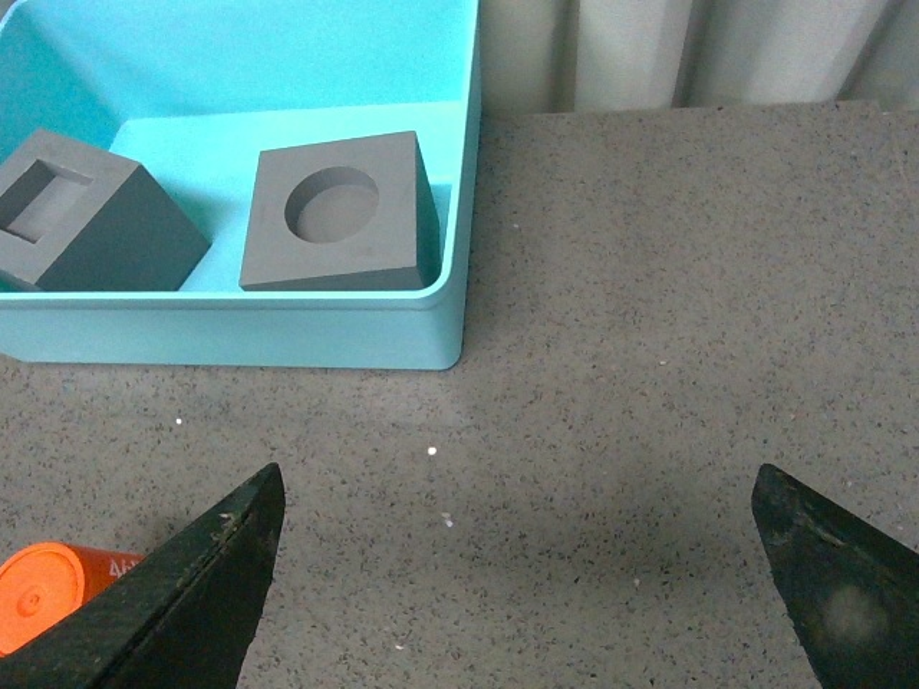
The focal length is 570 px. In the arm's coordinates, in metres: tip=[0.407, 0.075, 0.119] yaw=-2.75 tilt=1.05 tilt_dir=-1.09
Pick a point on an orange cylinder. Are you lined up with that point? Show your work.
Orange cylinder: pixel (52, 577)
Going straight down, the gripper lands at: (541, 605)
Gap right in the image ≈ -0.195 m
Gap up in the image ≈ 0.003 m
Image right, in the arm's axes = (cos(yaw), sin(yaw)) = (cos(-2.75), sin(-2.75)) = (-0.924, -0.382)
Image up, in the arm's axes = (-sin(yaw), cos(yaw)) = (0.382, -0.924)
Move = gap right × image right + gap up × image up = -0.195 × (-0.924, -0.382) + 0.003 × (0.382, -0.924) = (0.181, 0.072) m
New position = tip + move = (0.407, 0.075) + (0.181, 0.072) = (0.588, 0.147) m
Distance to move = √(0.181² + 0.072²) = 0.195 m
Lined up (within 0.02 m)? 0.195 ≥ 0.02, so no
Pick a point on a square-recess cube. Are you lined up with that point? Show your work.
Square-recess cube: pixel (91, 223)
Going straight down, the gripper lands at: (541, 605)
Gap right in the image ≈ -0.232 m
Gap up in the image ≈ 0.185 m
Image right, in the arm's axes = (cos(yaw), sin(yaw)) = (cos(-2.75), sin(-2.75)) = (-0.924, -0.382)
Image up, in the arm's axes = (-sin(yaw), cos(yaw)) = (0.382, -0.924)
Move = gap right × image right + gap up × image up = -0.232 × (-0.924, -0.382) + 0.185 × (0.382, -0.924) = (0.285, -0.082) m
New position = tip + move = (0.407, 0.075) + (0.285, -0.082) = (0.692, -0.007) m
Distance to move = √(0.285² + (-0.082)²) = 0.297 m
Lined up (within 0.02 m)? 0.297 ≥ 0.02, so no
